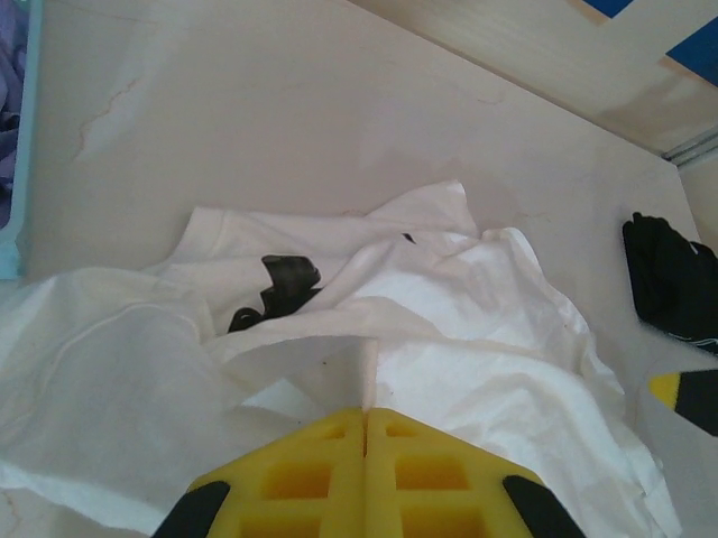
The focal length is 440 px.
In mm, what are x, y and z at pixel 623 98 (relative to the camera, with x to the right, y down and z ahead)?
(427, -276, 708)

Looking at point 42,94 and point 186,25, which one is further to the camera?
point 186,25

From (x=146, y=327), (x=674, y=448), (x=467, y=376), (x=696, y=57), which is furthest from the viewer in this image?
(x=696, y=57)

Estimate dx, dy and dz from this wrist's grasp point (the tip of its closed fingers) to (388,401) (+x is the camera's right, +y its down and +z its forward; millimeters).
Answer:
(22, 72, 260)

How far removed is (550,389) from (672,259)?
30.3 cm

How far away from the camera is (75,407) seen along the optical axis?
240 millimetres

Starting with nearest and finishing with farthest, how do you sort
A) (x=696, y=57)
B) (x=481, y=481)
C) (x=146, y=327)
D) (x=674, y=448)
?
(x=481, y=481), (x=146, y=327), (x=674, y=448), (x=696, y=57)

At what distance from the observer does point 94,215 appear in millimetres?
310

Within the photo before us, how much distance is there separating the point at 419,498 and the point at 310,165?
0.382 m

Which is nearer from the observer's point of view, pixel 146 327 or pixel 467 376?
pixel 146 327

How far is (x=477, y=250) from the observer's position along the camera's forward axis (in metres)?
0.449

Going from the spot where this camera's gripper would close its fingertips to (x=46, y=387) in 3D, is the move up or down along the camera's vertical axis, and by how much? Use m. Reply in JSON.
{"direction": "down", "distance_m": 0.032}

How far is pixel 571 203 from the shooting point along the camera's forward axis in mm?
610

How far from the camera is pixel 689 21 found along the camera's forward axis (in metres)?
0.585

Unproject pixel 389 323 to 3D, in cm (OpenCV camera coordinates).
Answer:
(2.5, 4.5, 36.6)

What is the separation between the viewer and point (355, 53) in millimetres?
500

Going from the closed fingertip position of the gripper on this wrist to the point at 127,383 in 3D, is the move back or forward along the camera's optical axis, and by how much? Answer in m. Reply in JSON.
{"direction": "forward", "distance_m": 0.158}

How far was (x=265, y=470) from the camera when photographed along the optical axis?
67 mm

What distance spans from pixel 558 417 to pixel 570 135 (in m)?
0.440

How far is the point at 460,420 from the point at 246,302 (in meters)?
0.214

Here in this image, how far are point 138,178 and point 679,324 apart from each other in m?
0.647

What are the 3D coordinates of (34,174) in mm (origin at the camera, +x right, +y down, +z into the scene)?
(-224, -65, 300)

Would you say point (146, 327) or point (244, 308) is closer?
point (146, 327)

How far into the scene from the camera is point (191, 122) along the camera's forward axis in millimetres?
372

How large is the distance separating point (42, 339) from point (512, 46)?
0.636 metres

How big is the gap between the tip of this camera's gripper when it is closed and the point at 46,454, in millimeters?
220

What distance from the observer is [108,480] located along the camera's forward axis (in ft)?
0.736
